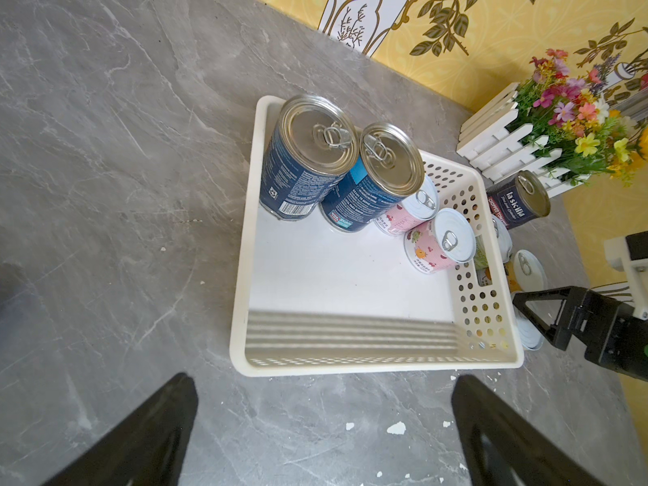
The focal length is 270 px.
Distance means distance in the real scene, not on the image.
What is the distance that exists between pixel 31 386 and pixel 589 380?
787mm

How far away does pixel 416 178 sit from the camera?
0.304 metres

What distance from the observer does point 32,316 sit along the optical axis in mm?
220

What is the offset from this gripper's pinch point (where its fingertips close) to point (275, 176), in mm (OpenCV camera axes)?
(-48, -112, 180)

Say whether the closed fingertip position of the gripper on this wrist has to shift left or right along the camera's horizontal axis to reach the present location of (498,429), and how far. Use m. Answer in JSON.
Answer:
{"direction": "right", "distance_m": 0.047}

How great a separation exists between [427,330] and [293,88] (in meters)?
0.395

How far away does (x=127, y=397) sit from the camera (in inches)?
9.13

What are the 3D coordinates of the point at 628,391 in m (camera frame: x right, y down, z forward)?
(0.628, 0.287, 0.576)

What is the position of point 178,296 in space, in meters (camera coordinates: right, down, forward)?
(-0.145, 0.050, 0.269)

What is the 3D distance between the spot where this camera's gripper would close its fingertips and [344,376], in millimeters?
242

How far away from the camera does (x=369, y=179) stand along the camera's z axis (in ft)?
0.913

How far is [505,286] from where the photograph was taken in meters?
0.357

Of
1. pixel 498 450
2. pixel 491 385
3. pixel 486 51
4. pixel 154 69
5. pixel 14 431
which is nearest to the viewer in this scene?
pixel 498 450

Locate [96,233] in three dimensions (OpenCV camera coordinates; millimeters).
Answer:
(-217, -9, 255)

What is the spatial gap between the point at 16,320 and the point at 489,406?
0.325m

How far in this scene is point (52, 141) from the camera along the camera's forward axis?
0.261 meters

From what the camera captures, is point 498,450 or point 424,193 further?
point 424,193

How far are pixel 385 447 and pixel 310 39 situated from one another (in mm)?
585

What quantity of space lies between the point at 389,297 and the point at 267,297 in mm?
168

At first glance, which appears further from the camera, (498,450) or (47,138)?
(47,138)

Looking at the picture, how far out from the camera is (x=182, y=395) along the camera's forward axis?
0.094 m

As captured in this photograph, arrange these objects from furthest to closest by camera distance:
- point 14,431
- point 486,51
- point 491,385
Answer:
1. point 486,51
2. point 491,385
3. point 14,431

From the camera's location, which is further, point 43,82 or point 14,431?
point 43,82

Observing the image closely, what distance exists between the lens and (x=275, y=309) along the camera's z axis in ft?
0.999

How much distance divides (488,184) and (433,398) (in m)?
0.420

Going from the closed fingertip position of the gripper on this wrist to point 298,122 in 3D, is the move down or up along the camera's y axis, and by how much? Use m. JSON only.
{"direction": "up", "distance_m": 0.156}

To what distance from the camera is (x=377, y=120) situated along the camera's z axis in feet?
1.584
